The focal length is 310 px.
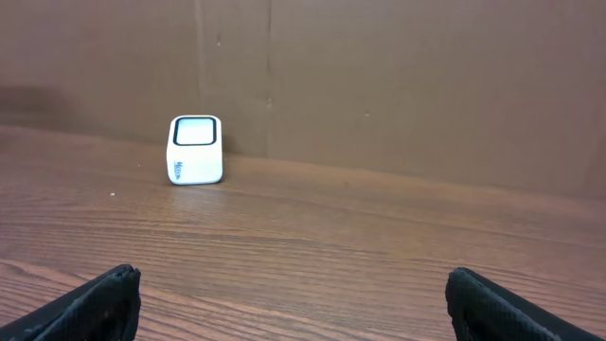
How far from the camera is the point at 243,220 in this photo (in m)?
0.446

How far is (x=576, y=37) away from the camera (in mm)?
480

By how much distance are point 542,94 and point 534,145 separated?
9.2cm

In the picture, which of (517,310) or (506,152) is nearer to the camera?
(517,310)

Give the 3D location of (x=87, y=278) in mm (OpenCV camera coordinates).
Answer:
(-230, 119, 328)

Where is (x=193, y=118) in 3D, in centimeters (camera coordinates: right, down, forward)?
(-19.8, -9.4, 57.1)

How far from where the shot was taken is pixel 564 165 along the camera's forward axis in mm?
557

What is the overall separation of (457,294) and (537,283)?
0.378 m

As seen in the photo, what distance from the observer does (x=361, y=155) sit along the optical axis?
2.043 feet

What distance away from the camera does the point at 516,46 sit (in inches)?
19.64

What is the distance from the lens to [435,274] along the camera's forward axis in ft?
1.207

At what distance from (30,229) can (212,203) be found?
231mm

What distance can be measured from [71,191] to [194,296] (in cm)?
32.0

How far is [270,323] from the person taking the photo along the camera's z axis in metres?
0.294

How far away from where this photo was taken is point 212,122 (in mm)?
575

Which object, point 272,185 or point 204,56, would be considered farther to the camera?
point 204,56
